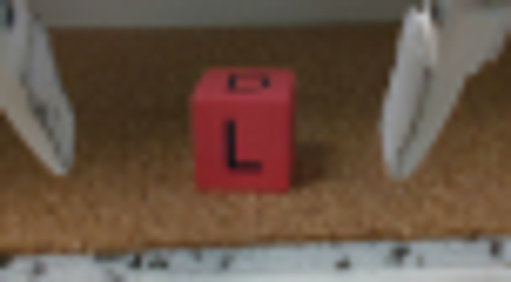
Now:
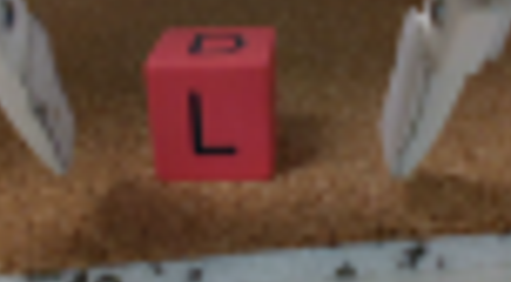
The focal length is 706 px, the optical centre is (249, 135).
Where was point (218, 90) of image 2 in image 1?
[249, 118]
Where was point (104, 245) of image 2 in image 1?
[155, 235]
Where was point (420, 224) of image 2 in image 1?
[405, 229]
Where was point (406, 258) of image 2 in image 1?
[393, 255]
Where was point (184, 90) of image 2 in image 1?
[223, 118]
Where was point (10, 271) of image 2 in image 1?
[84, 252]
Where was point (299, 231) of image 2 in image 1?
[308, 230]
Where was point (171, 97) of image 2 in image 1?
[211, 123]
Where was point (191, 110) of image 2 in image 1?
[227, 134]
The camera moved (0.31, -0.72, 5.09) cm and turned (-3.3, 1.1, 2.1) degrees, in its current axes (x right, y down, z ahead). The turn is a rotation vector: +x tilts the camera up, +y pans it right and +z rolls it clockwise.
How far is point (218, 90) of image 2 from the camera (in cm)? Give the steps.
Match in image 1: (249, 118)
Lens distortion: small
With the camera's turn undone = (249, 118) rotated by (3.3, -1.1, -2.1) degrees = (234, 77)
Parallax in x = 234 - 218 = 16 px
Pixels from centre = 234 - 249 = -15 px
Depth = (focal length * move right - pixels from centre * move ahead) / parallax = (706 * 0.31 - (-15) * 5.09) / 16 = (218.86 - (-76.35)) / 16 = 295.21 / 16 = 18.5 cm
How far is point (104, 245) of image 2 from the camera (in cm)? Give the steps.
Match in image 1: (155, 235)
Lens distortion: small
With the camera's turn undone = (155, 235) rotated by (3.3, -1.1, -2.1) degrees = (145, 198)
Parallax in y = 198 - 245 = -47 px
Pixels from centre = 198 - 135 = 63 px
Depth = (focal length * move down - pixels from centre * move ahead) / parallax = (706 * (-0.72) - 63 * 5.09) / (-47) = (-508.32 - 320.67) / (-47) = -828.99 / (-47) = 17.6 cm
